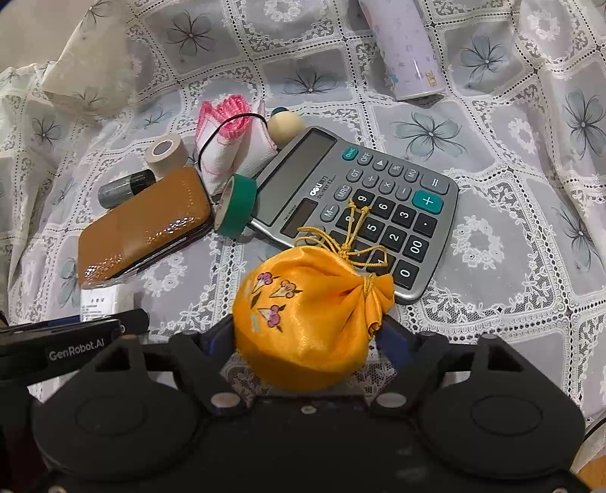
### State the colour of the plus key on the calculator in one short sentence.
The plus key is teal.

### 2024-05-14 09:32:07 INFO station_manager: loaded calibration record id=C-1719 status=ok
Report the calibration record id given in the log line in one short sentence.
The calibration record id is C-1719.

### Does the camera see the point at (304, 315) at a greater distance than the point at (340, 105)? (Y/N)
N

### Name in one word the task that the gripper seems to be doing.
Grasping

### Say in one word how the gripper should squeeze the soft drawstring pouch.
Gently

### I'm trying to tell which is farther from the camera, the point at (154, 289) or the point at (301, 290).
point at (154, 289)

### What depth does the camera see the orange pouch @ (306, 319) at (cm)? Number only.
11.3

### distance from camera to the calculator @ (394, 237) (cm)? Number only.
18.6

